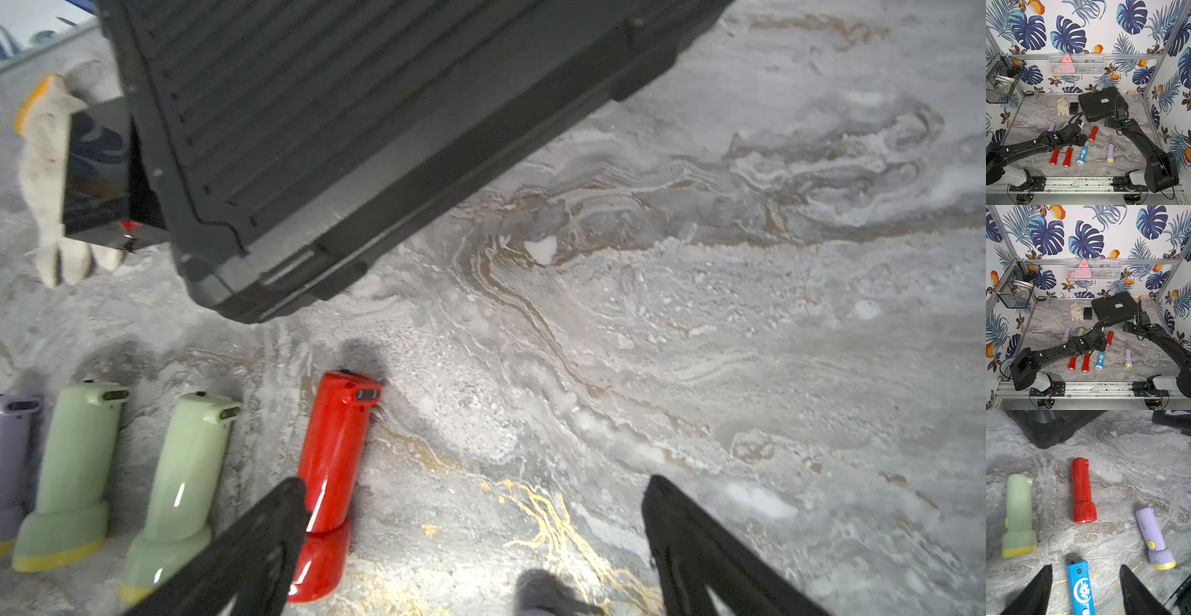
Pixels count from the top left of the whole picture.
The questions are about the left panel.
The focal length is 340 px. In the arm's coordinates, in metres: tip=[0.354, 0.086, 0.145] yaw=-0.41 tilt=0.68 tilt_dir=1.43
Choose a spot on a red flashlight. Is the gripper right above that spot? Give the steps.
Red flashlight: at (333, 469)
Spot straight below the gripper: (522, 426)
Offset right in the picture: about -0.114 m
Offset up in the picture: about -0.024 m
Picture right, in the arm's axes = (cos(yaw), sin(yaw)) = (cos(-0.41), sin(-0.41)) = (0.917, -0.399)
Picture up, in the arm's axes = (-sin(yaw), cos(yaw)) = (0.399, 0.917)
Move = offset right * picture right + offset up * picture up = -0.114 * (0.917, -0.399) + (-0.024) * (0.399, 0.917) = (-0.114, 0.023) m
Target = tip + move = (0.354, 0.086) + (-0.114, 0.023) = (0.240, 0.109) m
Length of the move = sqrt((-0.114)^2 + 0.023^2) = 0.116 m
Lined up (within 0.02 m)? 0.116 >= 0.02, so no
